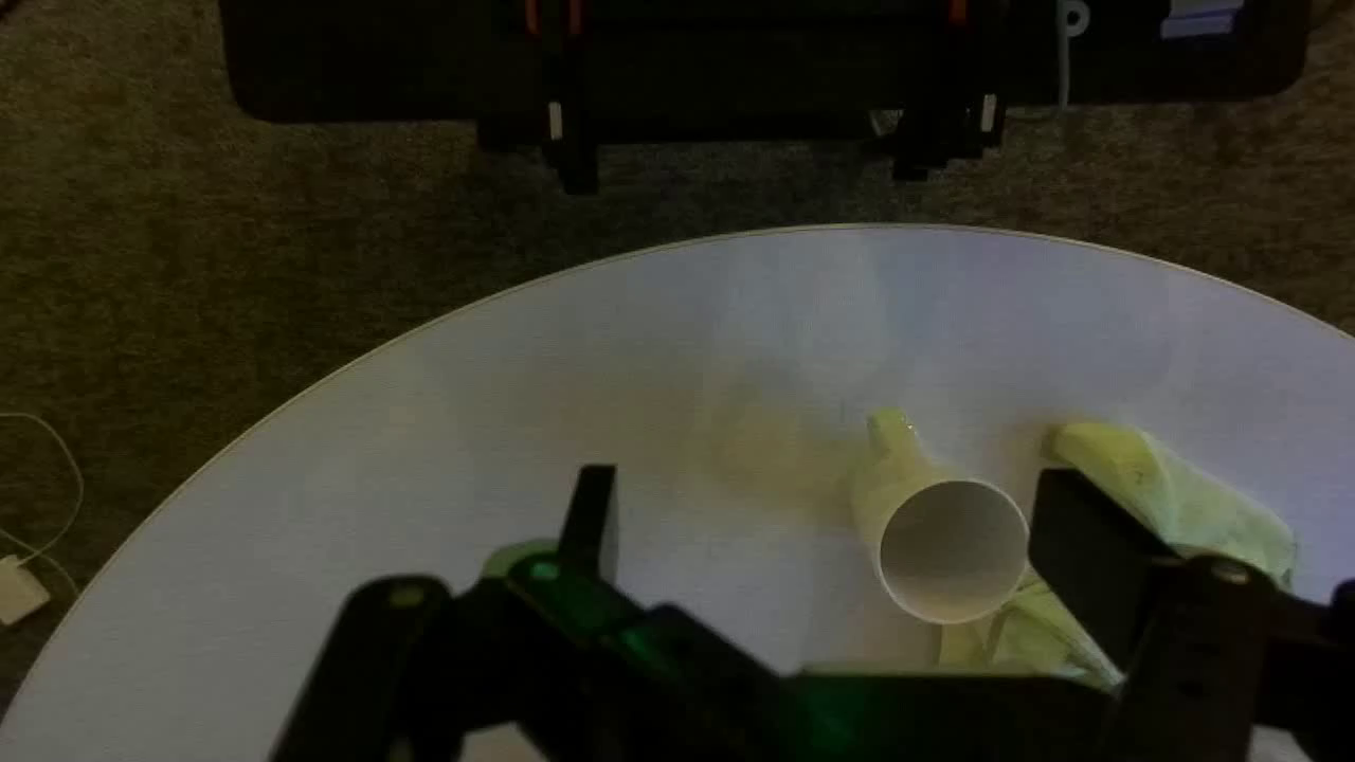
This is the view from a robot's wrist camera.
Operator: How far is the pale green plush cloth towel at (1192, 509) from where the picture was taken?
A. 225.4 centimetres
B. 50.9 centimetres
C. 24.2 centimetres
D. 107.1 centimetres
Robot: B. 50.9 centimetres
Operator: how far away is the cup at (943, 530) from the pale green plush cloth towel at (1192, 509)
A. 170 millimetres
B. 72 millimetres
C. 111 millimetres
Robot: A. 170 millimetres
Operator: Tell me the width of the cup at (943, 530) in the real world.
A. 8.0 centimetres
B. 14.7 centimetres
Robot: A. 8.0 centimetres
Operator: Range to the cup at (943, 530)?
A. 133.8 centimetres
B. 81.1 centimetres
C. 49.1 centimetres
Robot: C. 49.1 centimetres
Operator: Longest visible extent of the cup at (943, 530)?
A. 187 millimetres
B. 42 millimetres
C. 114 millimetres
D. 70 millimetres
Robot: C. 114 millimetres
